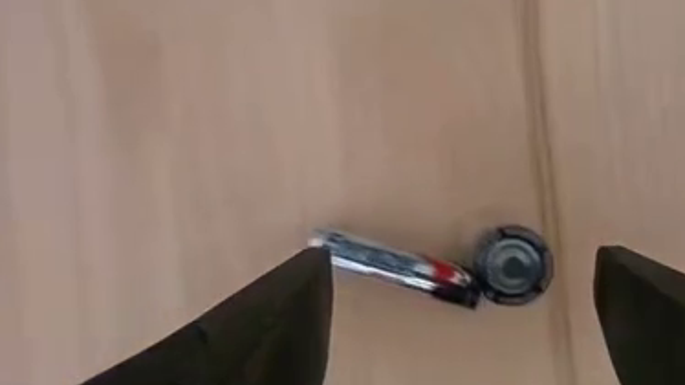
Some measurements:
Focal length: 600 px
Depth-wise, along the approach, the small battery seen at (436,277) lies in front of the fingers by 30 millimeters.
